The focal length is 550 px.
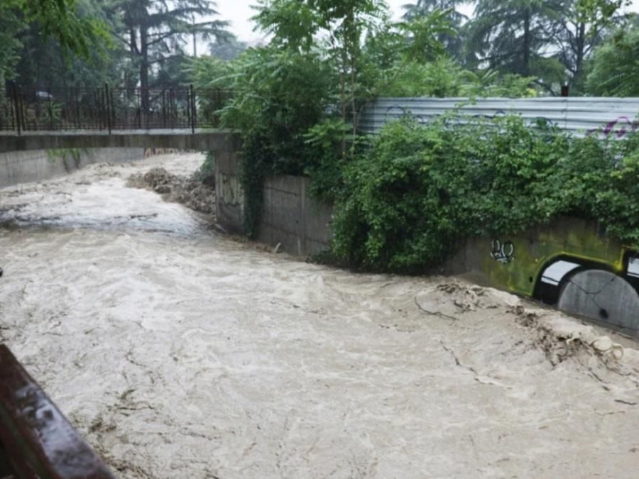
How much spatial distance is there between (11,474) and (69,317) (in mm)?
8451

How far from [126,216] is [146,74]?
23.7 meters

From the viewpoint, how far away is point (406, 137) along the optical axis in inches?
438

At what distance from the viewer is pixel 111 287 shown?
1068 cm

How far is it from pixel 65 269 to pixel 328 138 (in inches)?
257

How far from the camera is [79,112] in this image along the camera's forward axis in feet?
55.7

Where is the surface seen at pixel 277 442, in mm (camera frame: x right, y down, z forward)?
(-426, 2059, 5638)

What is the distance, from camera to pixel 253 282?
1131cm

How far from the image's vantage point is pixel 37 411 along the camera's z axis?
1.15m

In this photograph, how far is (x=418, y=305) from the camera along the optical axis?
9552mm

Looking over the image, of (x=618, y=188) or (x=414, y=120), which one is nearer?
(x=618, y=188)

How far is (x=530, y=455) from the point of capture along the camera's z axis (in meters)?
5.30

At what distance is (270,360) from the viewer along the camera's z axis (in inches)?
299

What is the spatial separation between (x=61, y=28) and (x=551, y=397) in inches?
254

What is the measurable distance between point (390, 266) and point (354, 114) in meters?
4.18

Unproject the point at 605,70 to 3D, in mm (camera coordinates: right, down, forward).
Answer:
(9690, -5715, 18504)

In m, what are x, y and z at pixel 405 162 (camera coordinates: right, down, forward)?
(1.67, -1.51, 10.75)

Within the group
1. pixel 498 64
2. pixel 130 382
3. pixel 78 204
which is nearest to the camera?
pixel 130 382

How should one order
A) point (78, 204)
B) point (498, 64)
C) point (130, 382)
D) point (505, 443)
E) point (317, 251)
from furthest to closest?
point (498, 64)
point (78, 204)
point (317, 251)
point (130, 382)
point (505, 443)

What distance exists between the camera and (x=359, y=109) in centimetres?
1394

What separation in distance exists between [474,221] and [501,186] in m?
0.76

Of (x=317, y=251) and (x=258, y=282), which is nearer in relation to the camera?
(x=258, y=282)

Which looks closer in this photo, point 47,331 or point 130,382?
point 130,382
